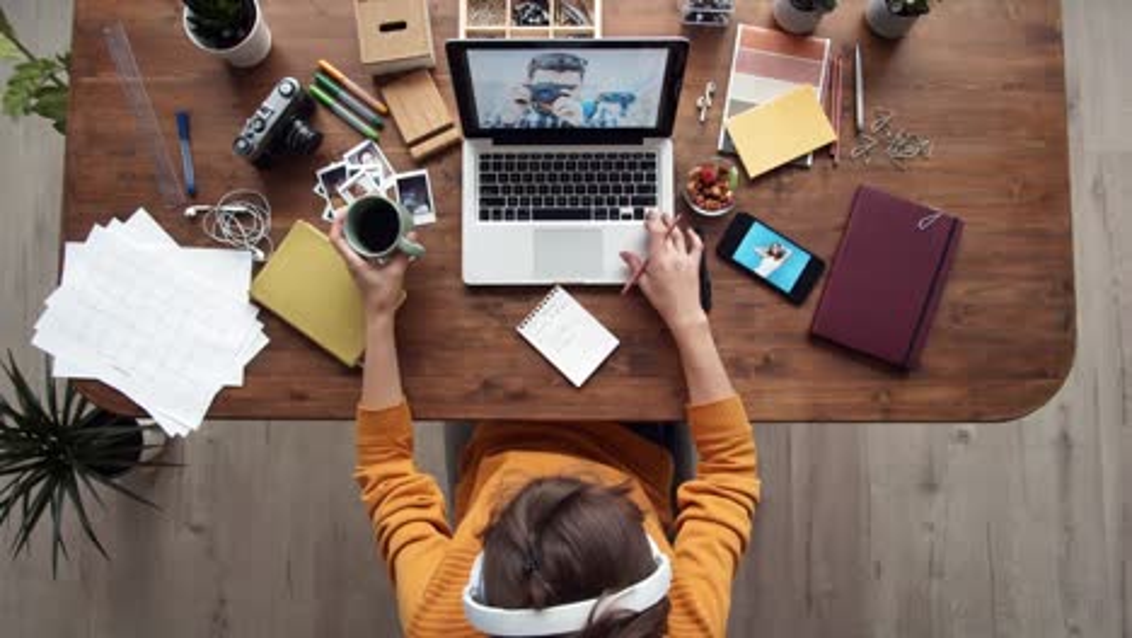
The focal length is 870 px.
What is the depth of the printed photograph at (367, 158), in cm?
123.1
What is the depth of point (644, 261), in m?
1.18
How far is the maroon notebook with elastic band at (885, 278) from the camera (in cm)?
119.8
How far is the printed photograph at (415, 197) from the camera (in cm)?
122.2
